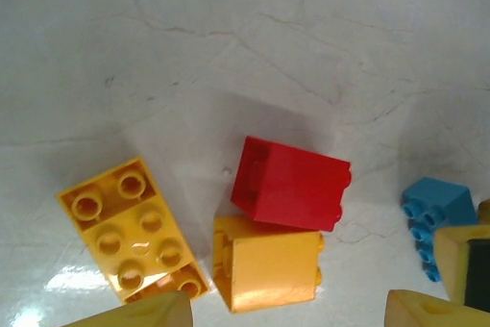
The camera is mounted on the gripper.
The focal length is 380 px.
Q: Which way would a fan aimed from the red brick at [290, 183] at the flat yellow brick at [130, 229] push the air, right or left as seen by the camera?
A: Left
Q: Which direction, as seen by the camera, would carry the red brick at [290, 183] away from the flat yellow brick at [130, 229] rather than toward it: left or right?
A: Right
